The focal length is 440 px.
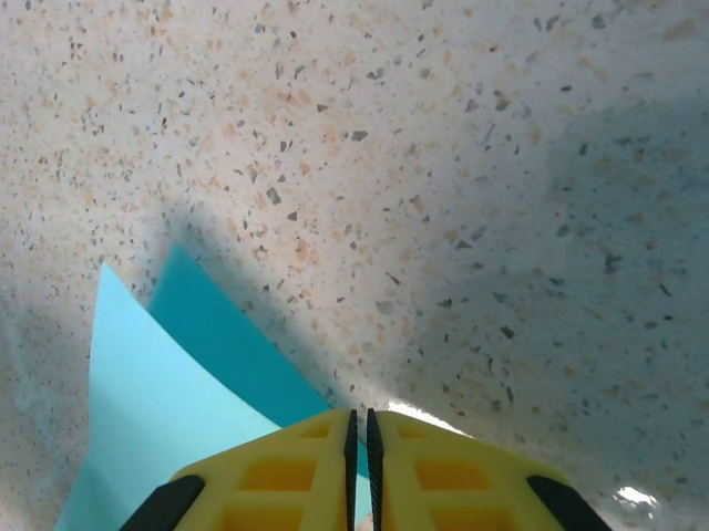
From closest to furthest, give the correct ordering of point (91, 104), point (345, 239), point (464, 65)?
point (464, 65) → point (345, 239) → point (91, 104)

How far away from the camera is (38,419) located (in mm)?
204

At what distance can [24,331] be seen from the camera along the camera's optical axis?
0.19 meters

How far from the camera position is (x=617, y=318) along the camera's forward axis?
78mm

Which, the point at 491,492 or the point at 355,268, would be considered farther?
the point at 355,268

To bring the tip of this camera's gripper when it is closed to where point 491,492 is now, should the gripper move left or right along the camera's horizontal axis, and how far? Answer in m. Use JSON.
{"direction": "right", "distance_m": 0.017}

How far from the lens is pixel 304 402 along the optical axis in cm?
11.9

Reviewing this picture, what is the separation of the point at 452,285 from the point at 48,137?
0.16 m

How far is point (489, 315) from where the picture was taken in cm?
9.0

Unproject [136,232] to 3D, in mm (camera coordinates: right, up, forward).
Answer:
(-72, 12, 141)

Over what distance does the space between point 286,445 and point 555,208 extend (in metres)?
0.06

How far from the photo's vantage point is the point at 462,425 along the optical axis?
0.10 m

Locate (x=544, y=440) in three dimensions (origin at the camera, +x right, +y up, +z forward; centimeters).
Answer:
(3.9, -3.5, 8.9)

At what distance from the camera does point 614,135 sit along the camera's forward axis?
73 millimetres

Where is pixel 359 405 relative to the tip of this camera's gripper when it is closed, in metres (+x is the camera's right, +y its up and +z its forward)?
(-0.001, 0.000, 0.017)

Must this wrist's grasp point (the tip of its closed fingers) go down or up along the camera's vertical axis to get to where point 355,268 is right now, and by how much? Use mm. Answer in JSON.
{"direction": "up", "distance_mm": 35}

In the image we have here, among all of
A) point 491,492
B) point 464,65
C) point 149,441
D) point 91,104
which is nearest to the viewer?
point 491,492

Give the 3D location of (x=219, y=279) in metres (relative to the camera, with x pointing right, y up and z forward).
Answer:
(-0.040, -0.003, 0.126)

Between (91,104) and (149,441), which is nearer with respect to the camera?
(91,104)

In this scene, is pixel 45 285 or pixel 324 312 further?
pixel 45 285

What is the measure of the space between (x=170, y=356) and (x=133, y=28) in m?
0.10

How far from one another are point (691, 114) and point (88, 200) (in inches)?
6.66

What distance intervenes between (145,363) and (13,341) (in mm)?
99

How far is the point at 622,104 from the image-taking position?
0.236ft

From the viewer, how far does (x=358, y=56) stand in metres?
0.09

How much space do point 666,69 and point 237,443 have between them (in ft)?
0.46

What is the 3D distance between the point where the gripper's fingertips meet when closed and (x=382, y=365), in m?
0.02
